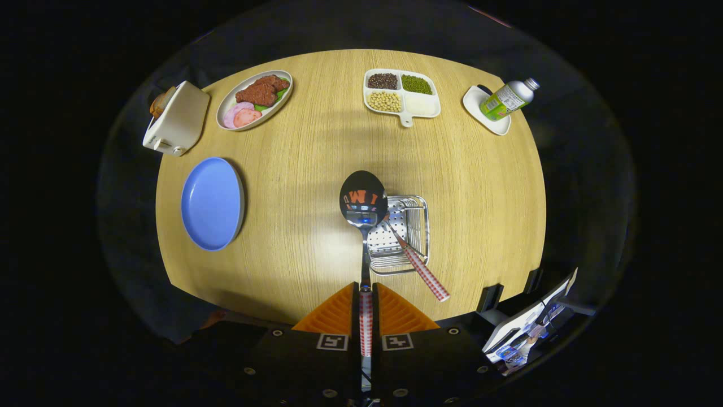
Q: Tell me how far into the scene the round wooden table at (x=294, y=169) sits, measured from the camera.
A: 29.9cm
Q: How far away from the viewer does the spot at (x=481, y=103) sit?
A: 29.2cm
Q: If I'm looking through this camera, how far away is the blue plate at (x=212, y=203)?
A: 28.6cm
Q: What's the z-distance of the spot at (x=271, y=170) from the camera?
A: 29.9cm
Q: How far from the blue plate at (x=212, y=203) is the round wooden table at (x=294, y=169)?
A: 20.5cm
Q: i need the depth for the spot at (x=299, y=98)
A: 29.9cm
